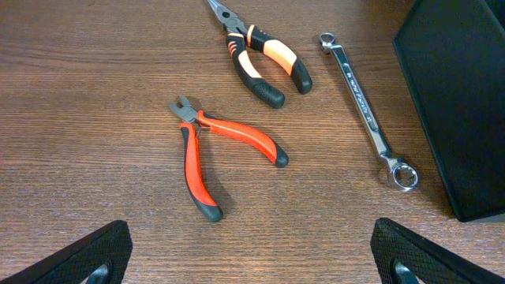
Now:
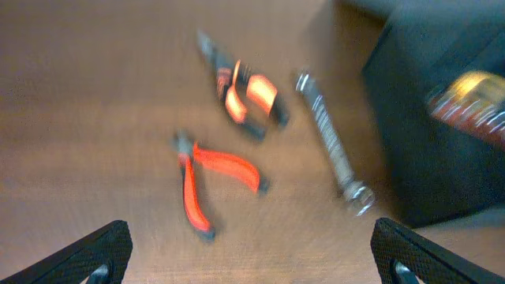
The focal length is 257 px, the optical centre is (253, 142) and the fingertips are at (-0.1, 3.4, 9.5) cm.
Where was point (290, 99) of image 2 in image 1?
[313, 65]
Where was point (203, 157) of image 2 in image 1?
[210, 128]
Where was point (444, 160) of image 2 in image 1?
out of view
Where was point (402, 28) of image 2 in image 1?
out of view
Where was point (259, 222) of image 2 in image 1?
[277, 202]
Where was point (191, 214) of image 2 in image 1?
[194, 193]
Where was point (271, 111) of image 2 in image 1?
[289, 78]
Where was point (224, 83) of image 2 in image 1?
[235, 48]
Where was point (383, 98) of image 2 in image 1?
[424, 68]
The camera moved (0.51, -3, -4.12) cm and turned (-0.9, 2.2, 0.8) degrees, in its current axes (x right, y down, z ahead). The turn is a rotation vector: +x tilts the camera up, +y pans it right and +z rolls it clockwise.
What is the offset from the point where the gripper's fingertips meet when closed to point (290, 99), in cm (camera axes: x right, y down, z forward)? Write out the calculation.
In image 1: (313, 65)
Lens distortion: small
With the camera's turn undone = (313, 65) rotated by (0.9, -2.2, -0.8) degrees = (302, 60)
Parallax in y = 60 - 99 = -39 px
Pixels from centre = 60 - 142 = -82 px
Depth = (focal length * move down - pixels from centre * move ahead) / parallax = (257 * (-3) - (-82) * (-4.12)) / (-39) = (-771 - 337.84) / (-39) = -1108.84 / (-39) = 28.4 cm
Right of the camera = (x - centre x) * depth / focal length = (290 - 253) * 28.4 / 257 = 4.1 cm
Down from the camera = (y - centre y) * depth / focal length = (99 - 142) * 28.4 / 257 = -4.8 cm
From the fingertips = (right, down, depth) - fingertips = (4.1, -4.8, 28.4) - (-0.1, 3.4, 9.5) = (4.2, -8.2, 18.9) cm
Between the fingers? no
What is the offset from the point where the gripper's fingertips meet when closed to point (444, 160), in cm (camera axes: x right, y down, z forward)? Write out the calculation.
In image 1: out of view, so can't triangulate
Depth: about 18.4 cm
Right of the camera: about 13.9 cm
Down from the camera: about 1.3 cm
From the fingertips = (right, down, depth) - fingertips = (13.9, 1.3, 18.4) - (-0.1, 3.4, 9.5) = (14.0, -2.1, 8.9) cm
Between the fingers? no
